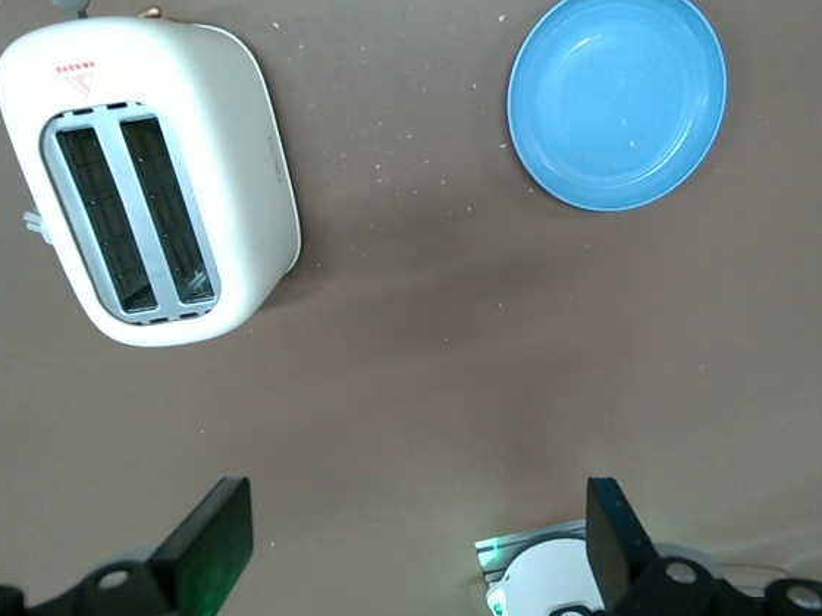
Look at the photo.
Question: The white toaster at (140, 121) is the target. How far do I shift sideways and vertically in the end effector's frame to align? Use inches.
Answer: 7.9 left and 5.7 up

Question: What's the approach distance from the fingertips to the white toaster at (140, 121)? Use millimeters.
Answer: 222

